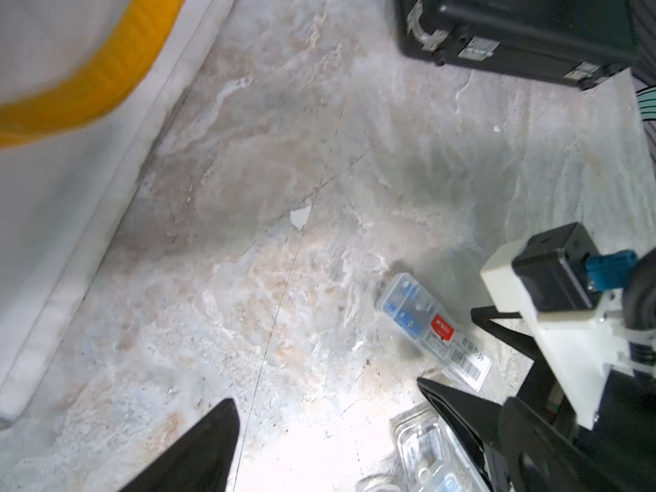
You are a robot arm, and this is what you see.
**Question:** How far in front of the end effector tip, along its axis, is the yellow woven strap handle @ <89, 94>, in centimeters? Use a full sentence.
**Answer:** The gripper's remaining advance to be level with the yellow woven strap handle @ <89, 94> is 6.7 cm.

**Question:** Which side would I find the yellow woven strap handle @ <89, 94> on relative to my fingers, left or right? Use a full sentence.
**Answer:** Compared with the jaws, the yellow woven strap handle @ <89, 94> is off to the left.

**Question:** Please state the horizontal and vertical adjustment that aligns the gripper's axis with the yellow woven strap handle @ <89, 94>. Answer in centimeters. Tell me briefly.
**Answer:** Go 11.5 cm left and 9.0 cm up.

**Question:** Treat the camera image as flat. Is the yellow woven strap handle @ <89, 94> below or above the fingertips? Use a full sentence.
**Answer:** In the camera image, the yellow woven strap handle @ <89, 94> is above the fingertips.

